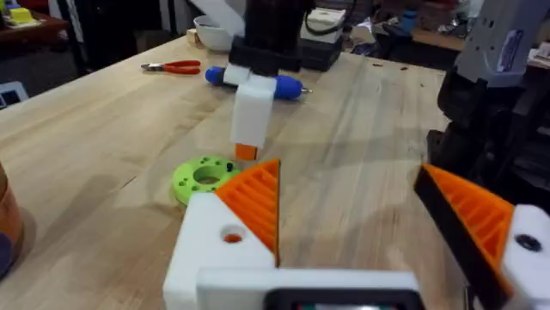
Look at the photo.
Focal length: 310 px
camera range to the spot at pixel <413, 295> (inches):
4.2
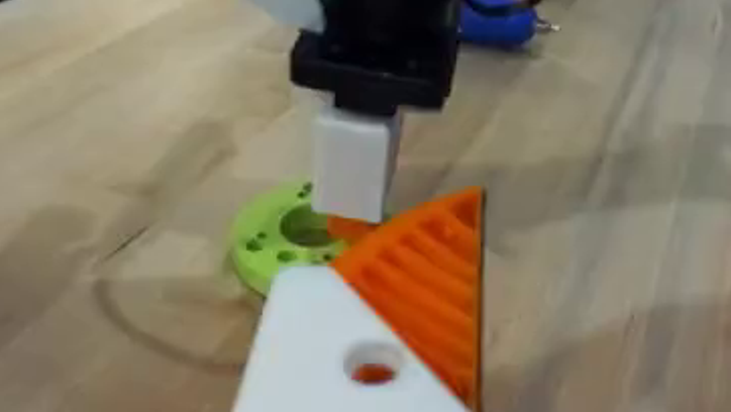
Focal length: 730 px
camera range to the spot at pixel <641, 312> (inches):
15.0
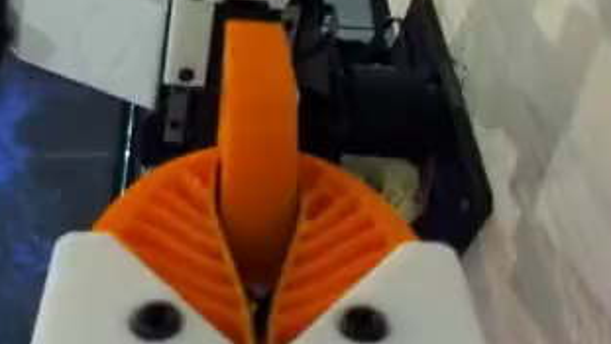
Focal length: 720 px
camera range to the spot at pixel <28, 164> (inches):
94.9
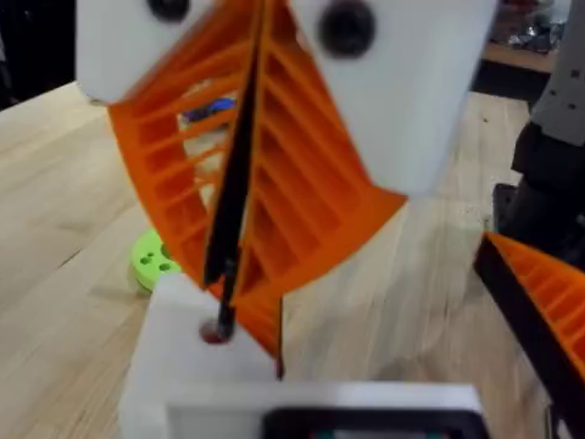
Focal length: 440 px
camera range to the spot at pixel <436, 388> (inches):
4.1
